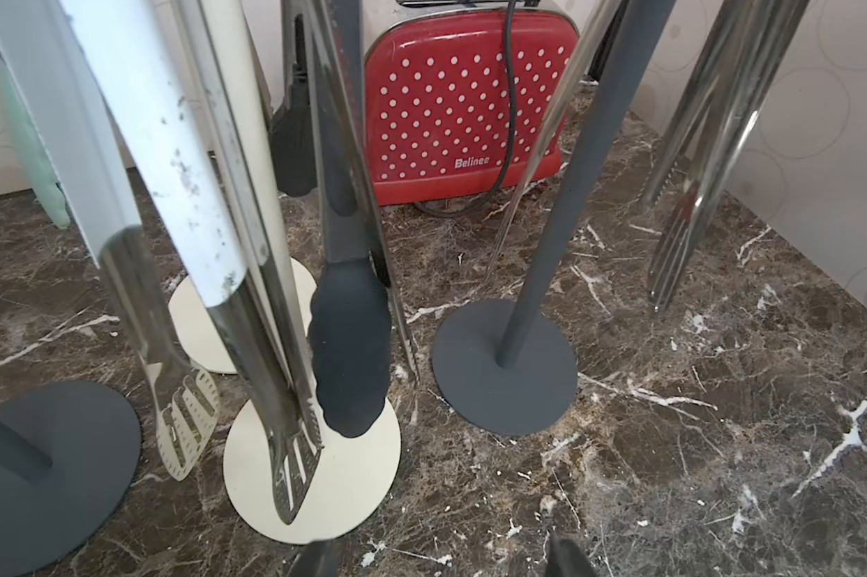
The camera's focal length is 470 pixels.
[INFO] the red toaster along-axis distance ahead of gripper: 44 cm
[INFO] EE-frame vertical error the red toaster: 5 cm up
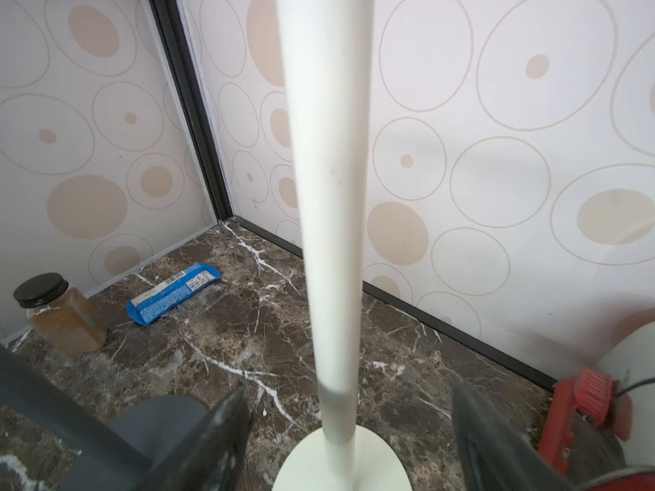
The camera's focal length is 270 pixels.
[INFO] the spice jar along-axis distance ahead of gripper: 19 cm
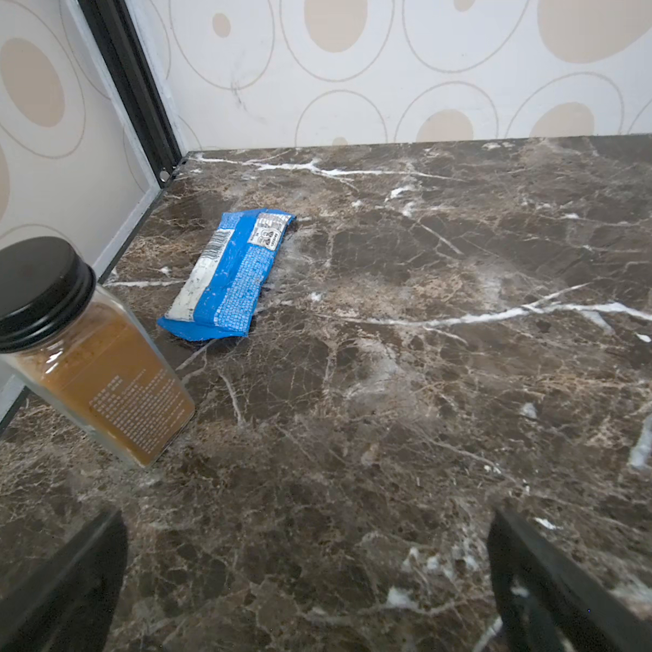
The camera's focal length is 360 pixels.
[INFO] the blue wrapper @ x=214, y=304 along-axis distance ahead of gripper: 16 cm
